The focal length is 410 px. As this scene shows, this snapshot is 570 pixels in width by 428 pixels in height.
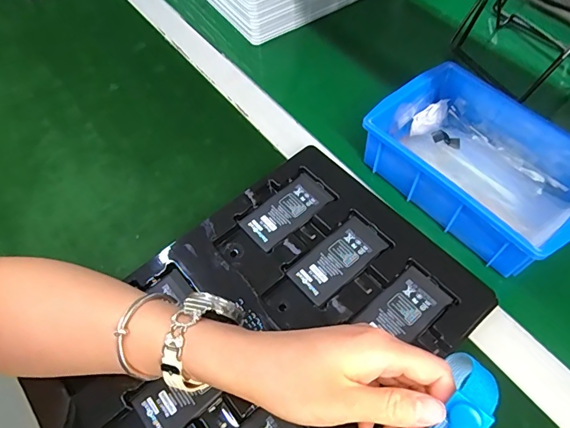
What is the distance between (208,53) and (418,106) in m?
0.286

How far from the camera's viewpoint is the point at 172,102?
20.25 inches

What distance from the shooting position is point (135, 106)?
0.514m

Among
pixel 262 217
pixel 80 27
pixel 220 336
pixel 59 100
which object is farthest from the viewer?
pixel 80 27

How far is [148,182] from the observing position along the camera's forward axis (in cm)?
45.6

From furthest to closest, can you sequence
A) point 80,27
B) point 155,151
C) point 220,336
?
point 80,27, point 155,151, point 220,336

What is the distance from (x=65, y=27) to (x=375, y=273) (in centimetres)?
58.5

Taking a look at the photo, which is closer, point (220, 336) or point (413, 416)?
point (413, 416)

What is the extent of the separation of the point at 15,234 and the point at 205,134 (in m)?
0.222

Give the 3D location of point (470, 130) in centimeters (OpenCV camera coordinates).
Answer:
(20.5, -9.2, 45.7)

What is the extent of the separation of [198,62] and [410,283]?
399mm

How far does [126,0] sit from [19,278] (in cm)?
50.8

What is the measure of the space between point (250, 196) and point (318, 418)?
22.6cm

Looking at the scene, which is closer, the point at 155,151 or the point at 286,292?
the point at 286,292

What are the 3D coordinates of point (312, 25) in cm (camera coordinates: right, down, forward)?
(4.0, -27.6, 60.7)

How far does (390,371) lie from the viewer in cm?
24.4

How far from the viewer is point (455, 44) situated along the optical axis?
0.541m

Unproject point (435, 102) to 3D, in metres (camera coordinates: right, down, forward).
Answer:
(0.166, -0.123, 0.456)

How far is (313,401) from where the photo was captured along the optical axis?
232 mm

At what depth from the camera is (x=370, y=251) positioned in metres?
0.371

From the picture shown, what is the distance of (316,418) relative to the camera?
0.762ft

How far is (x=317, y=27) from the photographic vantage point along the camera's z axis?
613mm

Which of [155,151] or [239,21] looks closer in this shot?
[155,151]
